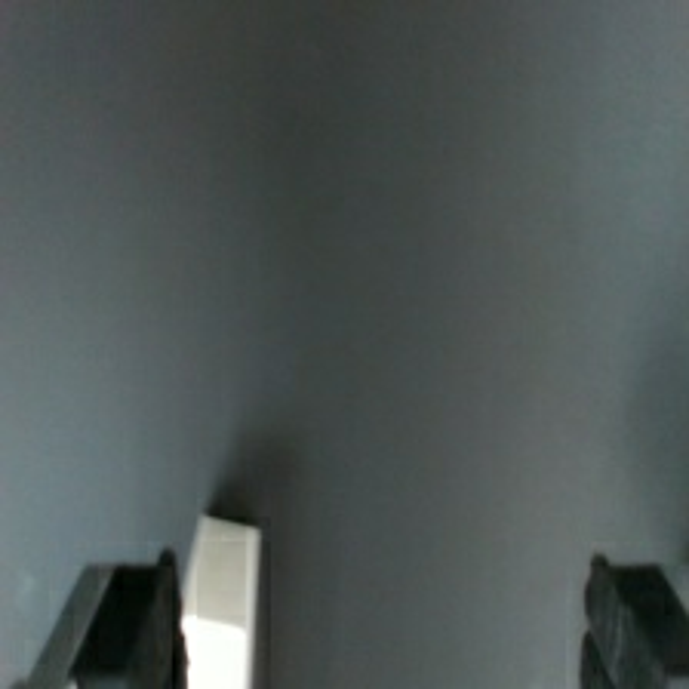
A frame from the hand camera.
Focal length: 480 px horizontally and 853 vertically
Prompt: what is distance of the spot at (379, 352) to the camera
(a) 0.17 meters (b) 0.32 meters (c) 1.16 meters (d) 0.61 meters
Response: (a) 0.17 meters

Prompt: Tell me the distance from the camera to the spot at (607, 189).
(a) 0.28 meters (b) 0.16 meters
Response: (b) 0.16 meters

Prompt: Is the spot at (259, 103) more in the foreground than the spot at (419, 426)?
(a) Yes (b) No
Response: (a) Yes

Prompt: Estimate the distance between the camera and the spot at (512, 143).
(a) 0.15 meters (b) 0.09 meters
Response: (a) 0.15 meters

Prompt: distance between the spot at (419, 426) and the spot at (238, 253)?
(a) 0.04 meters (b) 0.07 meters
Response: (b) 0.07 meters

Prompt: distance from camera to the spot at (238, 253)?
(a) 0.16 meters (b) 0.25 meters (c) 0.38 meters
Response: (a) 0.16 meters

Prompt: Please compute the straight-line distance between the spot at (512, 143) and the spot at (207, 207).
(a) 0.20 meters (b) 0.02 meters (c) 0.10 meters (d) 0.05 meters
Response: (c) 0.10 meters

Prompt: I'd like the distance from the camera to the spot at (207, 207).
(a) 0.31 meters (b) 0.16 meters
Response: (b) 0.16 meters

